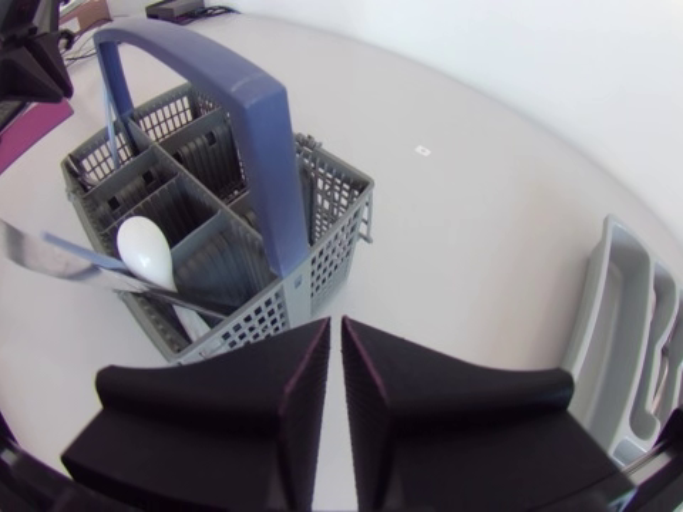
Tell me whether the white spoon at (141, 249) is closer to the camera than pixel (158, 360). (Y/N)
Y.
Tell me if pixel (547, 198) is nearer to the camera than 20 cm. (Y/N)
N.
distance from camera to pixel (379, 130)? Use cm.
41.6
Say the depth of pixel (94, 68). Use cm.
54.6
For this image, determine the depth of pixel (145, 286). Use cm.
14.6
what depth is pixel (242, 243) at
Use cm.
18.4
